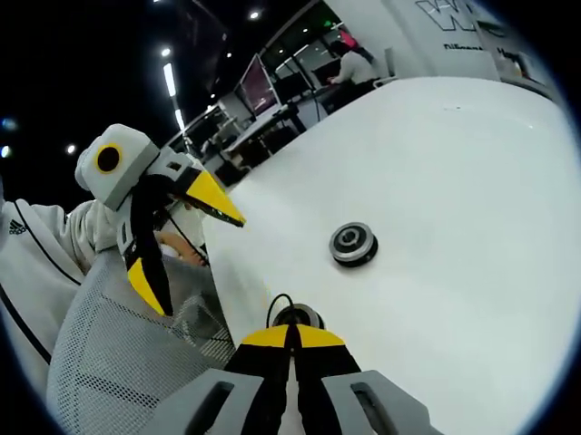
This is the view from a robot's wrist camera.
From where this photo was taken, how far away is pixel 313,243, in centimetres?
21.7 cm.

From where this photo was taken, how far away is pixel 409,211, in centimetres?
17.0 cm.

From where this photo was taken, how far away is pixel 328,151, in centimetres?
37.8 cm.

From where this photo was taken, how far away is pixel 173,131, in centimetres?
366.1 cm.

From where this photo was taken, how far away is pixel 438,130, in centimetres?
23.1 cm.

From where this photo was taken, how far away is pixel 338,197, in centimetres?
25.2 cm.

